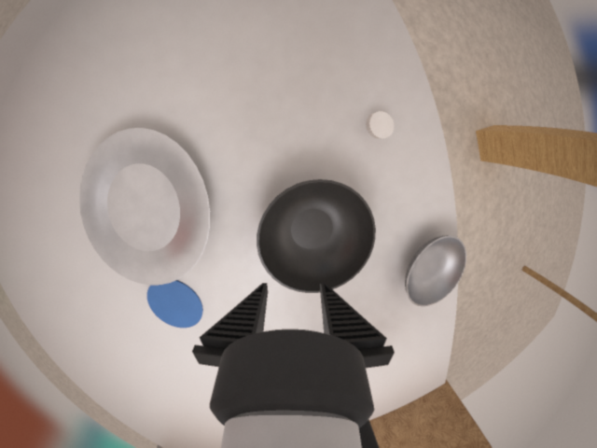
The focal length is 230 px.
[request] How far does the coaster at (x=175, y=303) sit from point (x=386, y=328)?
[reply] Approximately 0.392m.
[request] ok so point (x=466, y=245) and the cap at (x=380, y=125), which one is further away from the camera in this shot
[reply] Point (x=466, y=245) is the more distant one.
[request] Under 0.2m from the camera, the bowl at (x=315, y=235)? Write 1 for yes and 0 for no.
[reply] 0
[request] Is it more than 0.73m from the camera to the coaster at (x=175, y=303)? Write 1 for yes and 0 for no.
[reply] 0
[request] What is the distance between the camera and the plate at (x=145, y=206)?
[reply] Maybe 0.280m.
